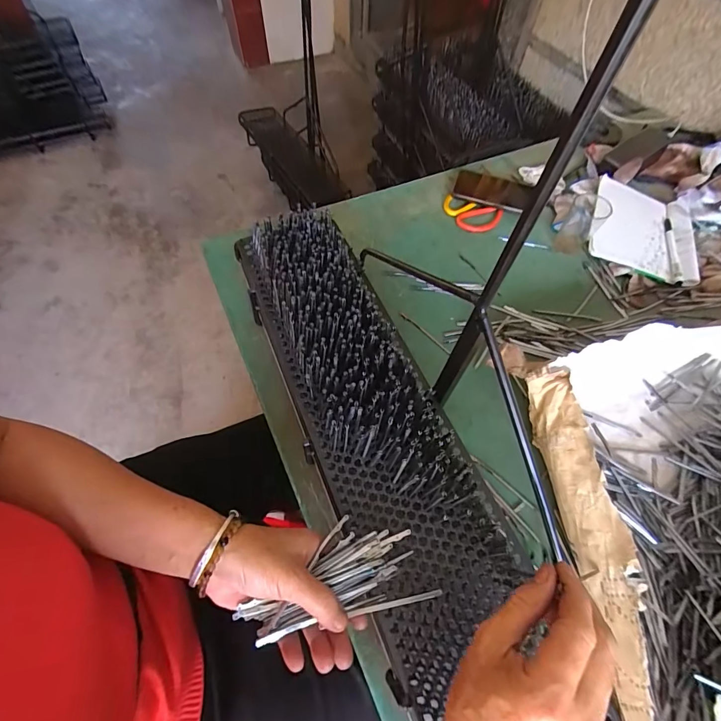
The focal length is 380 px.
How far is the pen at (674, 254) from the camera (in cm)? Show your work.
Edges: (668, 217), (678, 284)
Real size parallel to the image plane: about 11.3 cm
Apparent size = sqrt((678 - 668)^2 + (284 - 217)^2) = 68 px
Depth = focal length * real size / apparent size = 380 * 11.3 / 68 = 63.1 cm
